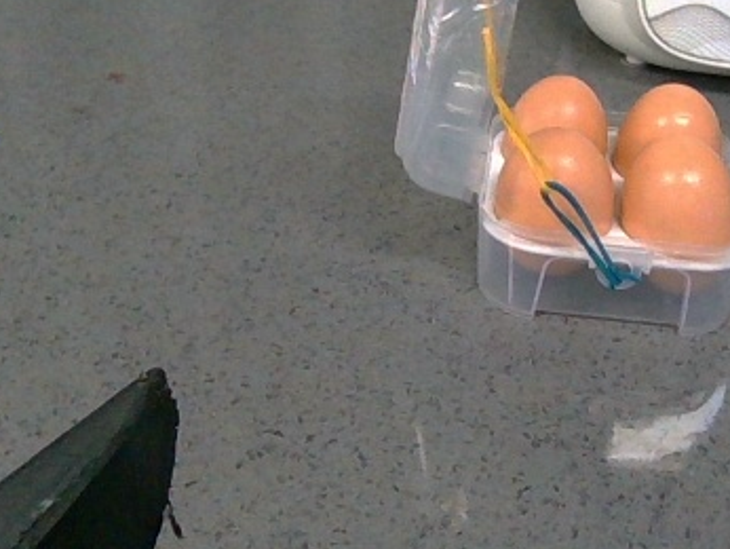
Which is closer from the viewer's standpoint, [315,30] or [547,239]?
[547,239]

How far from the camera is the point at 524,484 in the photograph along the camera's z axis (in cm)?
24.1

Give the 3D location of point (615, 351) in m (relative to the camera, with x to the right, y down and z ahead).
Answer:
(0.086, 0.027, 0.286)

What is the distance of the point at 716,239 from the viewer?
10.92 inches

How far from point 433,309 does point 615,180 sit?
0.087 metres

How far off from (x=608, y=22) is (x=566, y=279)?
24.9cm

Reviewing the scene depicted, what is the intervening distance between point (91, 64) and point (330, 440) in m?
0.329

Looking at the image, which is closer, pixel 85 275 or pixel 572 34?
pixel 85 275

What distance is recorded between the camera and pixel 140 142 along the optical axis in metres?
0.415

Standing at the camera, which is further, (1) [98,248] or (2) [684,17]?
(2) [684,17]

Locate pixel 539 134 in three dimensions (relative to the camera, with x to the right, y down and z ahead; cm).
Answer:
(6.2, -5.0, 29.4)

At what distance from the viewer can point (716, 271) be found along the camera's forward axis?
275 millimetres

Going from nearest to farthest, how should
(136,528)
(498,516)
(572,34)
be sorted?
1. (136,528)
2. (498,516)
3. (572,34)

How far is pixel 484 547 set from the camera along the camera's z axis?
0.224 metres

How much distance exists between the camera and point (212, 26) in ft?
1.811

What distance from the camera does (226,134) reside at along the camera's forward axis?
1.382 feet

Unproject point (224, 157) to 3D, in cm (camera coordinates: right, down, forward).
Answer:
(-6.5, -5.5, 40.2)

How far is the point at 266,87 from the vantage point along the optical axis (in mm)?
468

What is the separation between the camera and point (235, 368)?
282 millimetres

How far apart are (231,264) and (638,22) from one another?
269mm

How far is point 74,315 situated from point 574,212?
6.99 inches

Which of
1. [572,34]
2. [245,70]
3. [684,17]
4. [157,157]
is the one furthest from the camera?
[572,34]

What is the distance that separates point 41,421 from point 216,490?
2.46 inches
